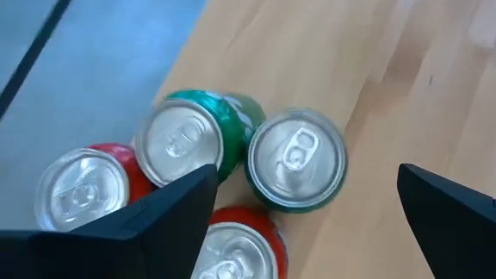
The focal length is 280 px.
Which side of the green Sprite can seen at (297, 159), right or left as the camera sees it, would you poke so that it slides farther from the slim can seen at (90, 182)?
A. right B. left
B
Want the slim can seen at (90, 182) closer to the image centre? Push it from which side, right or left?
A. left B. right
A
